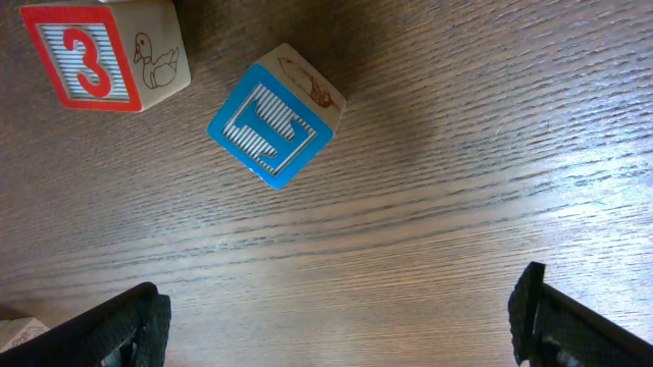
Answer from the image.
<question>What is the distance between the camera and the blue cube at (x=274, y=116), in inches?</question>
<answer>The camera is 3.7 in from the blue cube at (x=274, y=116).</answer>
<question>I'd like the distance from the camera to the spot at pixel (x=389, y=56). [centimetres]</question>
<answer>Roughly 11.0 cm from the viewpoint.</answer>
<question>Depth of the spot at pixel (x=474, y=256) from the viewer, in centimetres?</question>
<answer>Roughly 14.9 cm from the viewpoint.</answer>
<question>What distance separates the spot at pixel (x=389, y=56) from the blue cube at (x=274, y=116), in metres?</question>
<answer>Best guess: 0.045 m.</answer>
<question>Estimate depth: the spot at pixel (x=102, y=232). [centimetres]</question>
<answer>Around 18.9 cm.</answer>
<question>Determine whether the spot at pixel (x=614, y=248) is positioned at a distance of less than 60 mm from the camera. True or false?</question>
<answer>False.</answer>
